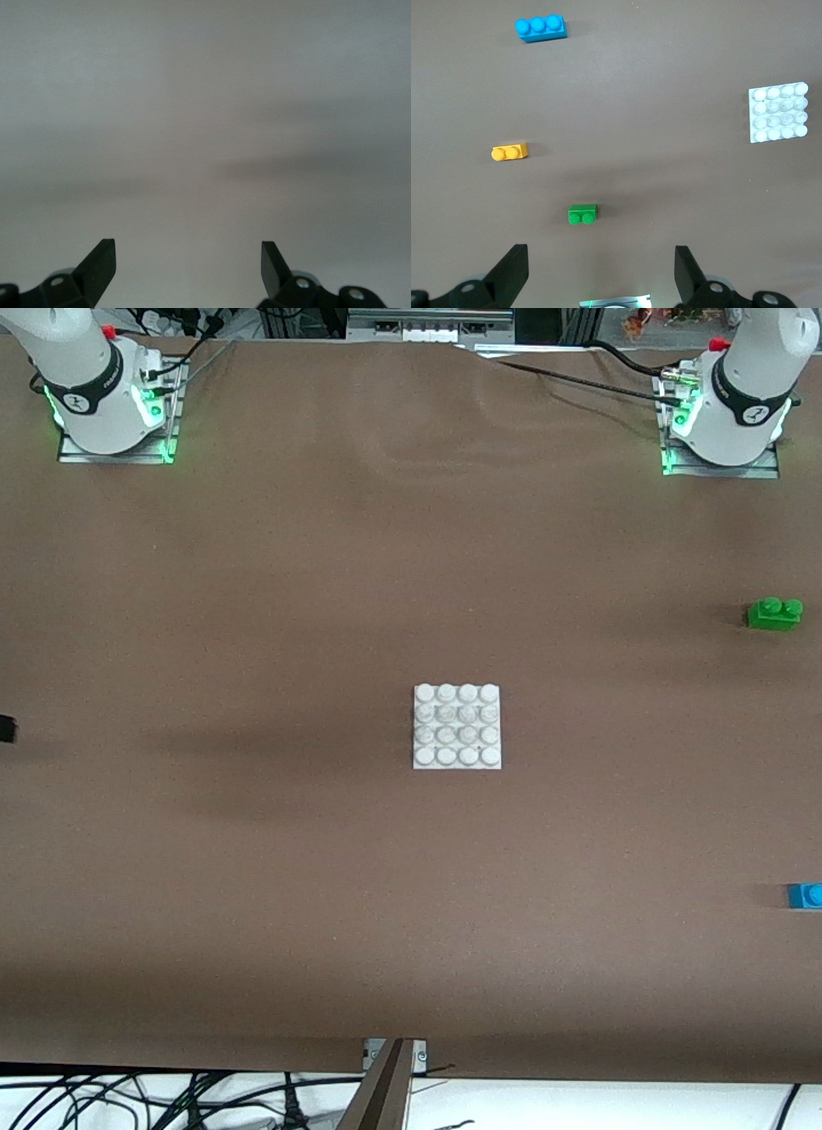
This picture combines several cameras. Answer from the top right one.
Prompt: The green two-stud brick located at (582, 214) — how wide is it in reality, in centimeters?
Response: I'd put it at 4.4 cm.

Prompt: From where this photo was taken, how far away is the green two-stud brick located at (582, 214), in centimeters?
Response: It's about 57.8 cm away.

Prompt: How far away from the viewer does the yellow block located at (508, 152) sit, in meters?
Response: I'd say 0.537 m.

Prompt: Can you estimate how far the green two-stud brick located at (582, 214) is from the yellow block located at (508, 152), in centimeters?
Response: 21.4 cm or so.

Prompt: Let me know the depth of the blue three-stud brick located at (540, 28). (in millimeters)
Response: Roughly 497 mm from the viewpoint.

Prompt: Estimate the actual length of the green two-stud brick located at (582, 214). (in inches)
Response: Looks like 2.6 in.

